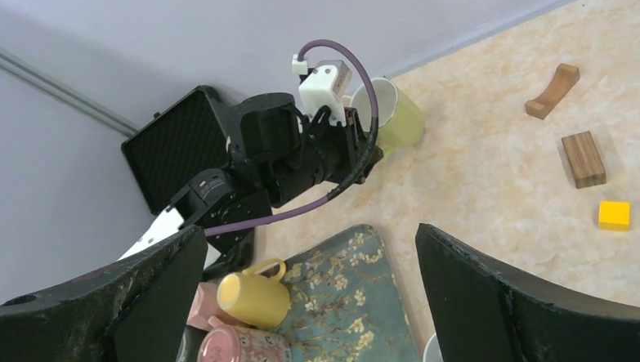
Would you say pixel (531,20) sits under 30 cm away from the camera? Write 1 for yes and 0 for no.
0
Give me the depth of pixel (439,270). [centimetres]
12.2 cm
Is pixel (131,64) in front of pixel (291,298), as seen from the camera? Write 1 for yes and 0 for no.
0
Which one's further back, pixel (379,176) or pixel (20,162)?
Pixel (20,162)
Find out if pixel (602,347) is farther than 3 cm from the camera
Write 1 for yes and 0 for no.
1
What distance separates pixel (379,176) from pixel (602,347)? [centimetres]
57.0 cm
